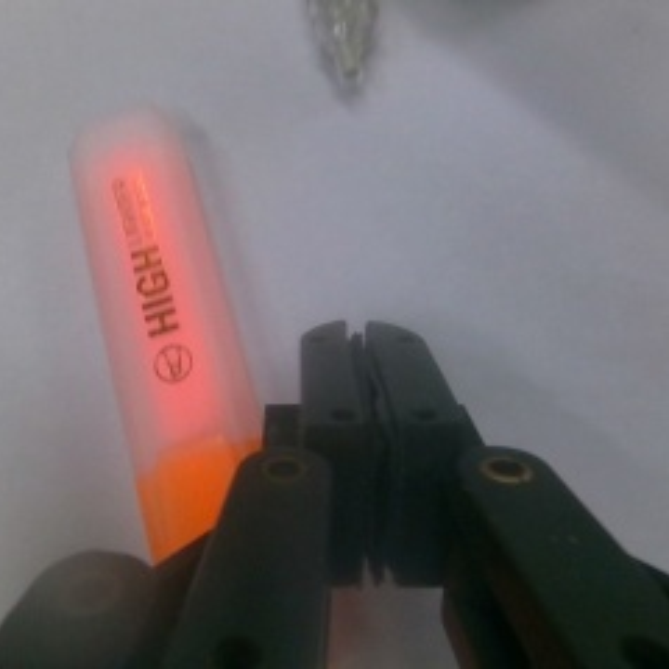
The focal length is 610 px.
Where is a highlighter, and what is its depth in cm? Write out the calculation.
Location: (171, 333)
Edge pixels: (107, 346), (233, 318)
Size in pixels = sqrt((233 - 107)^2 + (346 - 318)^2) = 129 px
True size ≈ 2.5 cm
Depth = focal length * true size / size in pixels = 610 * 2.5 / 129 = 11.8 cm
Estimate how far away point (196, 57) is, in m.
0.15
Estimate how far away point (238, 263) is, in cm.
13.2
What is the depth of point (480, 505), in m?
0.06
